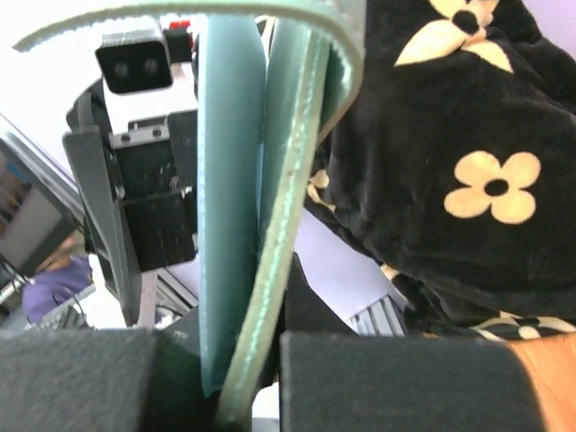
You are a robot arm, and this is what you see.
Q: Estimate the camera's range to the surface at <165, 64>. Use a full sentence.
A: The distance between the camera and the surface at <165, 64> comes out to 0.252 m.
Q: Compute the norm of the vector from the surface at <54, 124> to the surface at <165, 64>. Reply in plain English.
A: Straight-line distance, the surface at <54, 124> to the surface at <165, 64>: 0.516 m.
Q: How far is the surface at <332, 276> beyond the surface at <342, 200> as seen from the camera? Answer in a sentence.
A: Behind the surface at <342, 200>, at a greater camera distance, sits the surface at <332, 276>, by 0.222 m.
Q: How far is the surface at <63, 71> from where the picture was taken? Use a full sentence.
A: The distance between the camera and the surface at <63, 71> comes out to 0.634 m.
Q: Please tell me the depth of the surface at <372, 281> as seen from the camera. Answer in a sentence.
A: The picture puts the surface at <372, 281> at a depth of 0.787 m.
Q: What's the distance from my viewpoint to the surface at <490, 11>? Answer in a sentence.
A: The z-distance from the camera to the surface at <490, 11> is 0.464 m.
Q: Compute the norm of the vector from the surface at <332, 276> to the surface at <63, 71>. Answer in a sentence.
A: From the surface at <332, 276> to the surface at <63, 71> it is 0.578 m.
